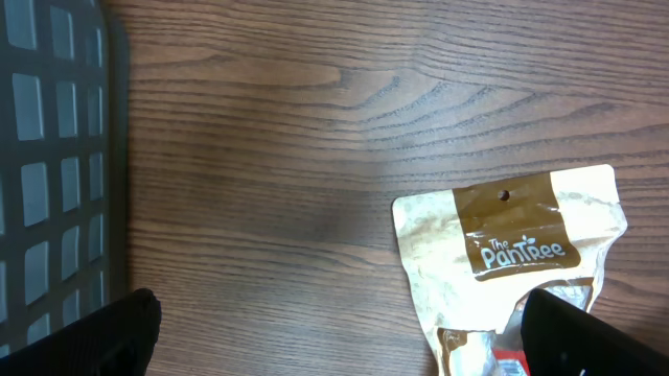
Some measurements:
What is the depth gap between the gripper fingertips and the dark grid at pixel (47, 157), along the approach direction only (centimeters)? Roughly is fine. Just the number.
7

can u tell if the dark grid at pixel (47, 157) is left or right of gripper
left

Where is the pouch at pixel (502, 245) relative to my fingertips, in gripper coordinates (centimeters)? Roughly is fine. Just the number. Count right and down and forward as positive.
[12, 8, 14]

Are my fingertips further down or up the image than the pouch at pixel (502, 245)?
down

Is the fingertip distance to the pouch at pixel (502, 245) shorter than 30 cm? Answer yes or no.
yes

